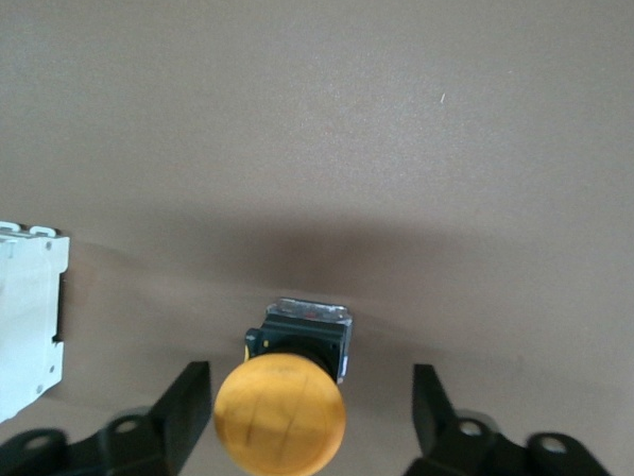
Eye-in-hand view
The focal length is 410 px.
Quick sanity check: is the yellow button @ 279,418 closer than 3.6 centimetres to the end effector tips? No
